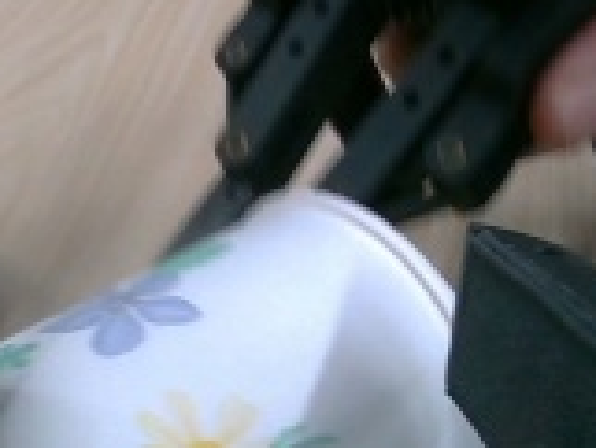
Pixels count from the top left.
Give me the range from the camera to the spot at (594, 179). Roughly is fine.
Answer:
36 cm
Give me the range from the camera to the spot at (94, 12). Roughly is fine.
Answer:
41 cm
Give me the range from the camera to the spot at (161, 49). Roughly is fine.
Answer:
39 cm
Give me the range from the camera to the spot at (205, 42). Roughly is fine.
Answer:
40 cm
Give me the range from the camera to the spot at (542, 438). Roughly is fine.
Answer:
8 cm
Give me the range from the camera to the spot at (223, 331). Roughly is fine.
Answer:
10 cm
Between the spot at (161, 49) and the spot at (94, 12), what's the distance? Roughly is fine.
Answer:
5 cm
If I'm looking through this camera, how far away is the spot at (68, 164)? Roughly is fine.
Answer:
32 cm
